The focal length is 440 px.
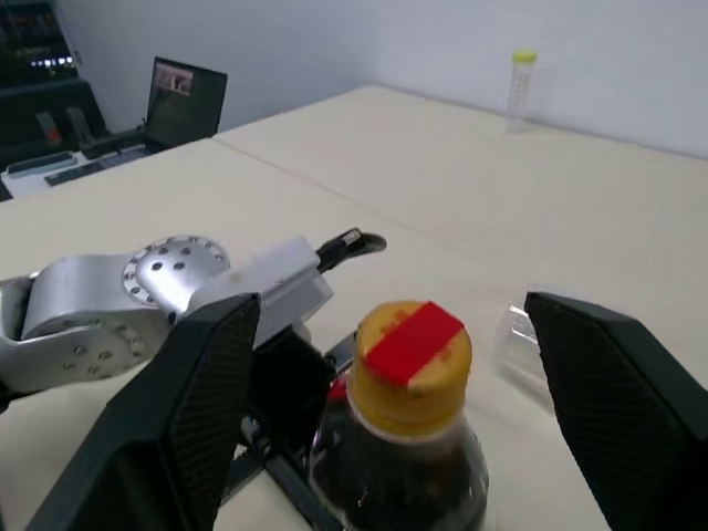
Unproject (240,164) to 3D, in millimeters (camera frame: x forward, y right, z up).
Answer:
(640, -157, 147)

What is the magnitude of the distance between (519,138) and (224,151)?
1.484 ft

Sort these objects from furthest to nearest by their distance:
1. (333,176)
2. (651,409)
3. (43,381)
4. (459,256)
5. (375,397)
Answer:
(333,176) → (459,256) → (43,381) → (375,397) → (651,409)

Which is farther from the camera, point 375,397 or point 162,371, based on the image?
point 375,397

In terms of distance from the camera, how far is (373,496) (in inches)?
4.61

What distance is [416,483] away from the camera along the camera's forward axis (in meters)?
0.115

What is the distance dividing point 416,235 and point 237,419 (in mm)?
394

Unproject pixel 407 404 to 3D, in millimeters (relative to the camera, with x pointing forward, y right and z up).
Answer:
(102, 14, -32)

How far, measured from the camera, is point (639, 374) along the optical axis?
0.065 meters

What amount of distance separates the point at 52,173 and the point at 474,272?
3.258 feet

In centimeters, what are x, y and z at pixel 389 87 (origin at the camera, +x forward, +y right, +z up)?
(92.1, 8.8, 37.3)

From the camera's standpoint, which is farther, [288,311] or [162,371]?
[288,311]

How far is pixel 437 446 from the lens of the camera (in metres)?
0.114

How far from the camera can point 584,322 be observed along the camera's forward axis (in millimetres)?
78

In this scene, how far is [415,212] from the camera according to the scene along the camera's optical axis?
0.498 metres

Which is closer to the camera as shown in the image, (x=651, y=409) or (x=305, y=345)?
(x=651, y=409)

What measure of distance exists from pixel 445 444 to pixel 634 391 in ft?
0.198

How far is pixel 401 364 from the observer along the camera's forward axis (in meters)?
0.102

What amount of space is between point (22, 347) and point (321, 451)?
0.540ft

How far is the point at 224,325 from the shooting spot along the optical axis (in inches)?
3.09

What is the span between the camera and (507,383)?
0.304 metres

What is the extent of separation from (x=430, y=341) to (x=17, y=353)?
0.204 m

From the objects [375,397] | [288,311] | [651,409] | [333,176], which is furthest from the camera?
[333,176]
